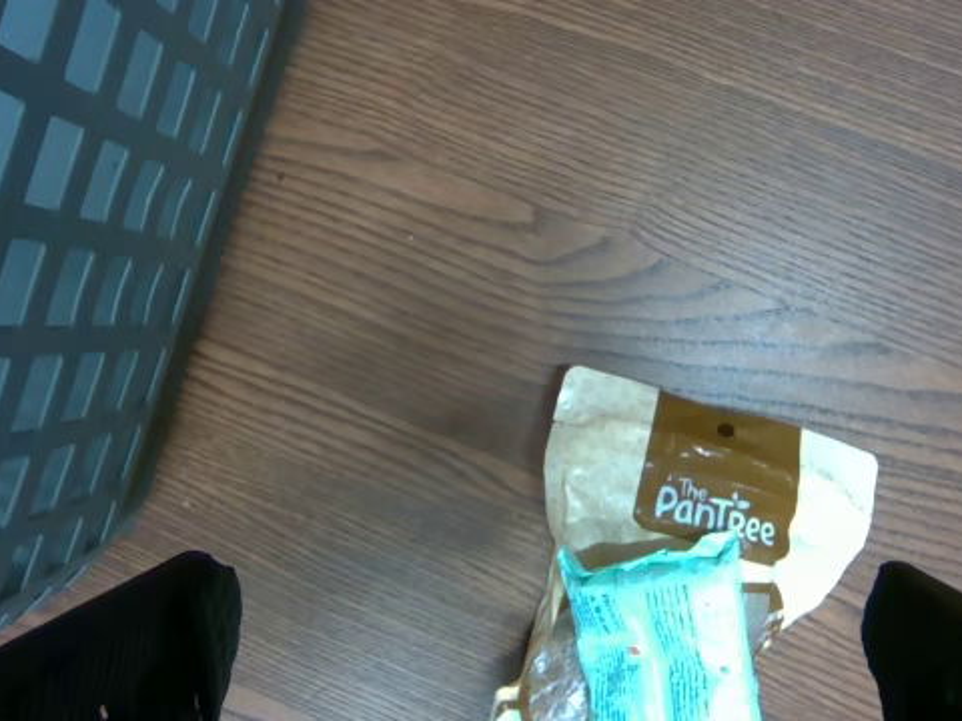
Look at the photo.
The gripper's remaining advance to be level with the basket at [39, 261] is 10.5cm.
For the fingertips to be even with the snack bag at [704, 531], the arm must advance 14.4cm.
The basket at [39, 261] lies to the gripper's left.
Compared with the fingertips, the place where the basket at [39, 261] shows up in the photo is higher.
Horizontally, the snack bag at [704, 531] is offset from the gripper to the right.
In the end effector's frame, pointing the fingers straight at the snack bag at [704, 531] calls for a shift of 6.8cm to the right and 11.2cm down.
